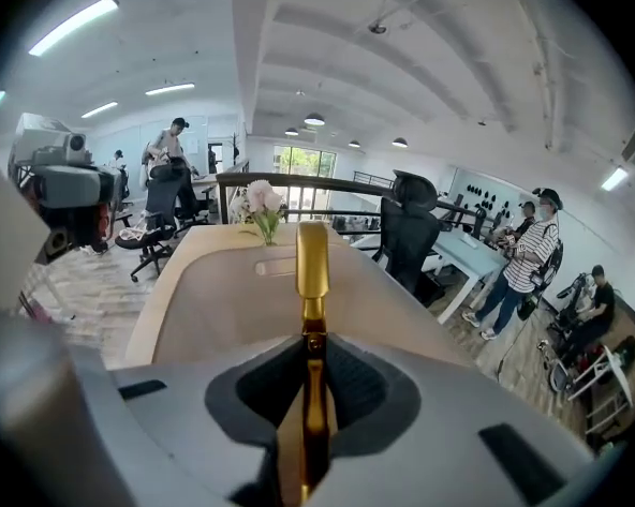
depth of the surface at 413,181 (inches):
27.4
depth of the surface at 215,234 (inches):
28.1
more distant: the surface at 229,204 or the surface at 269,188:
surface at 229,204
dist the surface at 215,234 to the surface at 413,181 (inches):
39.7
camera distance the surface at 455,232 minus the surface at 207,249 (inches):
34.0
est. distance the surface at 229,204 to the surface at 455,232 (inches):
84.1
the surface at 393,254 z-depth (inches):
38.0
the surface at 269,188 distance from the surface at 393,254 (inches):
33.6
